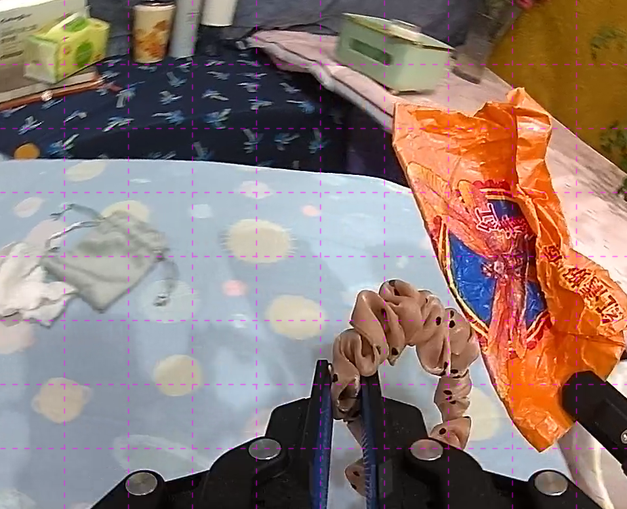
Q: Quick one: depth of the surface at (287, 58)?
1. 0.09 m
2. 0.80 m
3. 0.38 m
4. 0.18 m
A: 2
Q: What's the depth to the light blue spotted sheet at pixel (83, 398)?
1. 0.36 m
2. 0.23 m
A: 2
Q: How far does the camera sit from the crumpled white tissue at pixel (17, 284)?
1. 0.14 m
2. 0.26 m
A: 2
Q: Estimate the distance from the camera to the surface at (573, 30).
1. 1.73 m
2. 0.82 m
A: 2
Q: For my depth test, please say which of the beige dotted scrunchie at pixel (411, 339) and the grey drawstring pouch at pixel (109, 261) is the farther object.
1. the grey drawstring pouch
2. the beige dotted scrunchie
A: 1
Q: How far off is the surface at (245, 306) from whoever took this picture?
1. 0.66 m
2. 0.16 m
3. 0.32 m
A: 3
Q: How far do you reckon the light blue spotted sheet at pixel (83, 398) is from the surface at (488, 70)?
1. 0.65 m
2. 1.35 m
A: 2
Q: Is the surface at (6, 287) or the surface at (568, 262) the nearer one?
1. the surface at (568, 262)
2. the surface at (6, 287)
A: 1
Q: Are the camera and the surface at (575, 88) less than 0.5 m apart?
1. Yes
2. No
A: 2
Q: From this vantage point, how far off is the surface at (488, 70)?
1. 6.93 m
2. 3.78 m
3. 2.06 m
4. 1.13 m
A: 4
